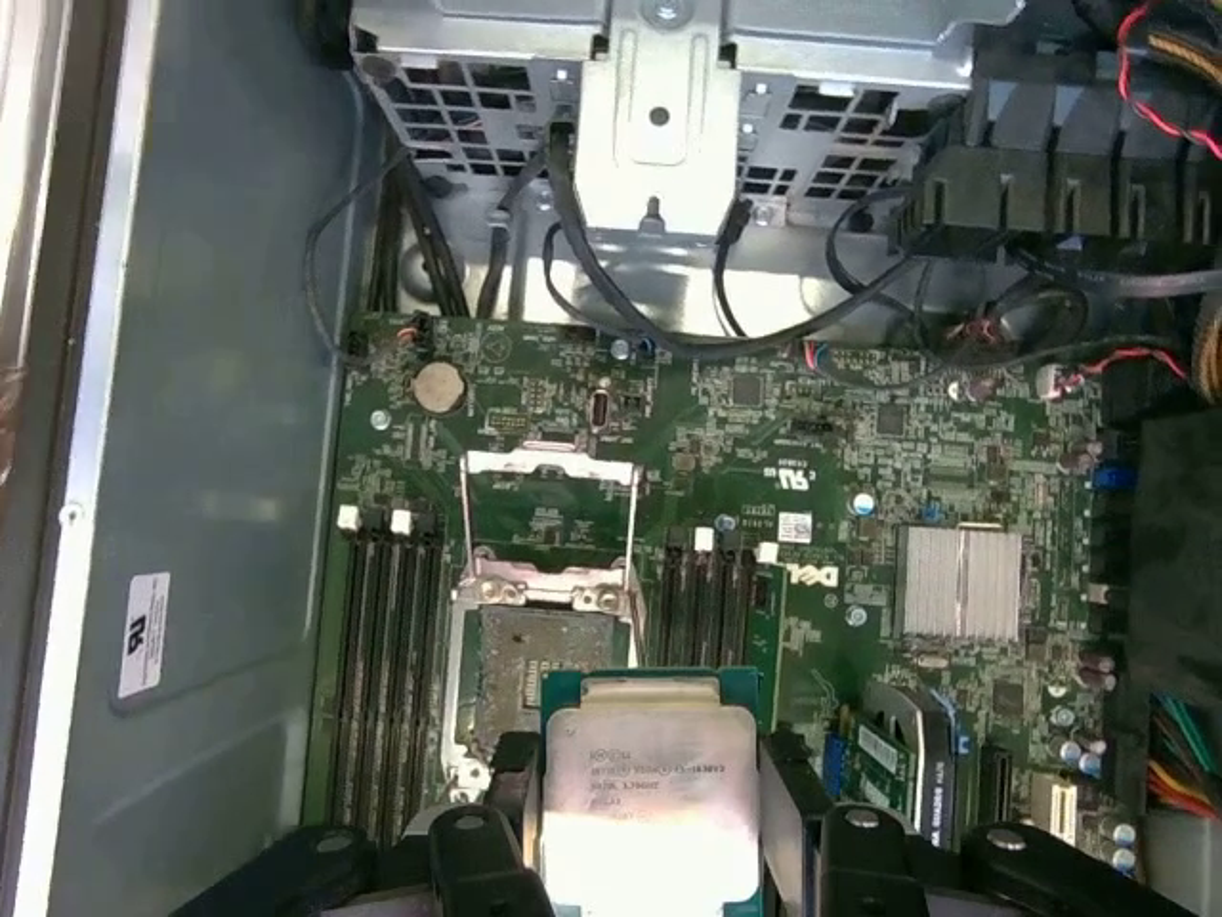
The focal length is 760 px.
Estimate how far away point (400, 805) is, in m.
0.293
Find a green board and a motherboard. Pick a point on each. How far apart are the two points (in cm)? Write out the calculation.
Green board: at (753, 447), depth: about 30.2 cm
Motherboard: at (566, 497), depth: about 30.1 cm
Difference across the image: about 7.7 cm
Depth difference = 30.2 - 30.1 = 0.1 cm
Total distance = sqrt(difference across the image^2 + depth difference^2) = sqrt(7.7^2 + 0.1^2) = 7.7 cm
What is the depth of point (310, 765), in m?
0.295
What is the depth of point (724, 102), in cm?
22.8
